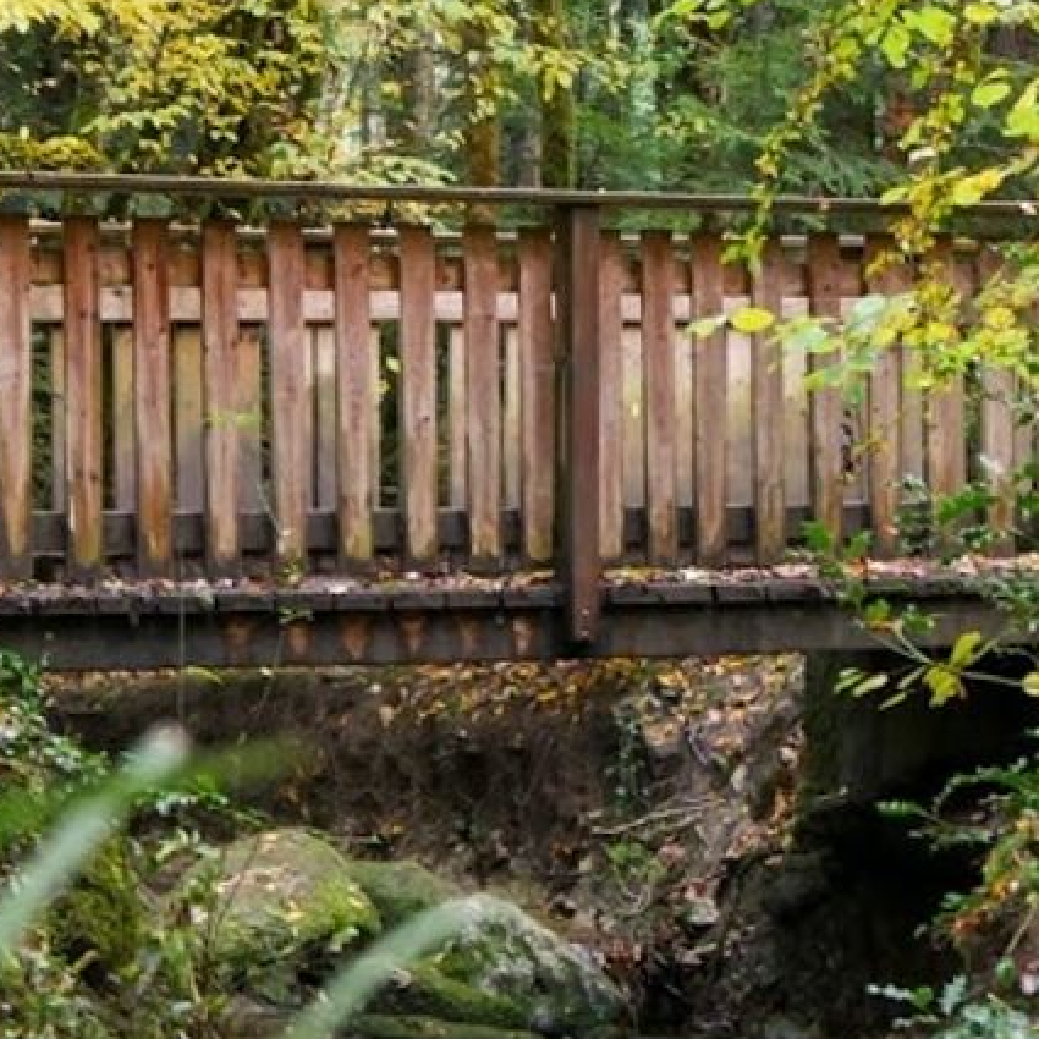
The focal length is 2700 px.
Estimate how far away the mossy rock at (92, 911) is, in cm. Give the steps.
Endpoints: (128, 847), (48, 942)
Real size ≈ 35.0 cm
Apparent size = √((128 − 48)² + (942 − 847)²) = 124 px
Depth = focal length × real size / apparent size = 2700 × 35.0 / 124 = 762.1 cm
